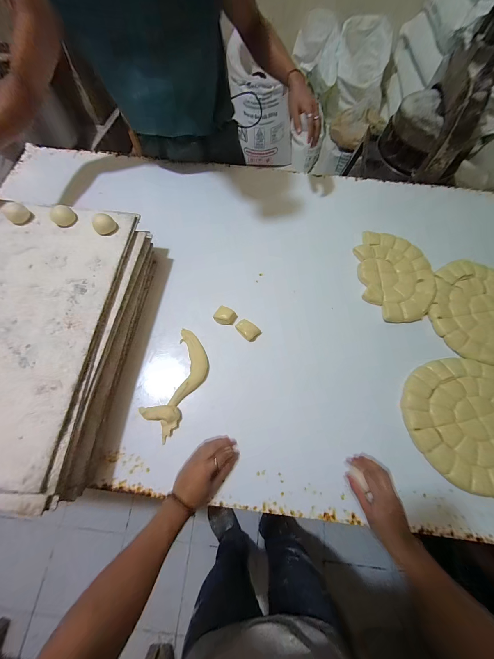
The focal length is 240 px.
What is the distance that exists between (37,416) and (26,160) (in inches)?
39.22

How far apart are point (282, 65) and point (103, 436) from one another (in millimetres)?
1004

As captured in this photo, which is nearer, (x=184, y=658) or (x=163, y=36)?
(x=184, y=658)

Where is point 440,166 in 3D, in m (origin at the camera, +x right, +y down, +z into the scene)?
(0.634, -0.535, 0.801)

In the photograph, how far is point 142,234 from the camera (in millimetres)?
602

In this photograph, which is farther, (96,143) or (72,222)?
(96,143)

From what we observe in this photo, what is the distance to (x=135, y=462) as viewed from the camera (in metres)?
0.527

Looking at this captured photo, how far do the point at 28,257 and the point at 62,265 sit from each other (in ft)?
0.291

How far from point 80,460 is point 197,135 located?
88.7 cm

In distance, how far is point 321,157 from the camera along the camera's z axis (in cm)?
166.0

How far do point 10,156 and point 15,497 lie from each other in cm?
113.0

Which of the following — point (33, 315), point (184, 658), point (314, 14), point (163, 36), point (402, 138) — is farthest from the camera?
point (314, 14)

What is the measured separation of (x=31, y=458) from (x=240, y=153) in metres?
1.061

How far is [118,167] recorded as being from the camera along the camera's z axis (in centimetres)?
86.0

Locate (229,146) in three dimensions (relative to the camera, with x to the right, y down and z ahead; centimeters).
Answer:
(-6.2, -63.8, 85.1)

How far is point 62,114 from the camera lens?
4.794 ft

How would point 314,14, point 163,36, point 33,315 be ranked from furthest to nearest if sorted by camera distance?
point 314,14, point 163,36, point 33,315

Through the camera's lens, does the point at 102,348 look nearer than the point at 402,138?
Yes

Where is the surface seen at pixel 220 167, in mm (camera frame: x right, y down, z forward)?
(-95, -593, 892)

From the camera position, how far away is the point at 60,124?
1446 millimetres

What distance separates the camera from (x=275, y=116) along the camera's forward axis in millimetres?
1618

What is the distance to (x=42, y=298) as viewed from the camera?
506mm

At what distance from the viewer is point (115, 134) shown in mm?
1932
